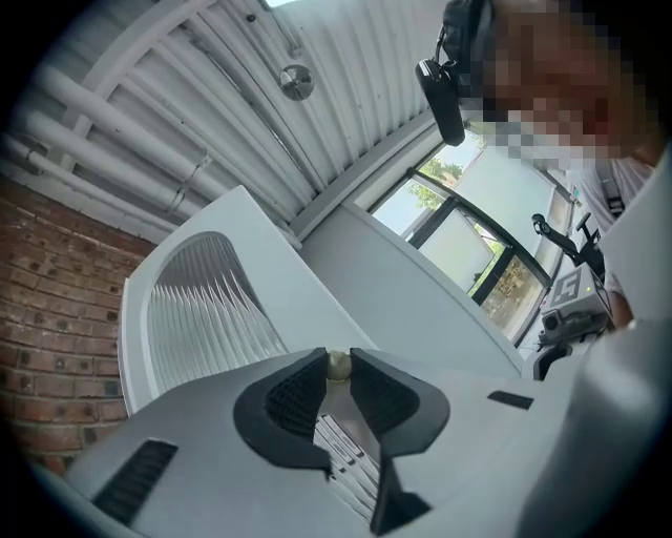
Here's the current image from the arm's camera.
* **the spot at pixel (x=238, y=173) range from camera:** 0.93 m
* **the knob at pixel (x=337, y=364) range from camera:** 0.10 m
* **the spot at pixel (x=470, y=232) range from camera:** 1.39 m
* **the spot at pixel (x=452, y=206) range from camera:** 1.44 m
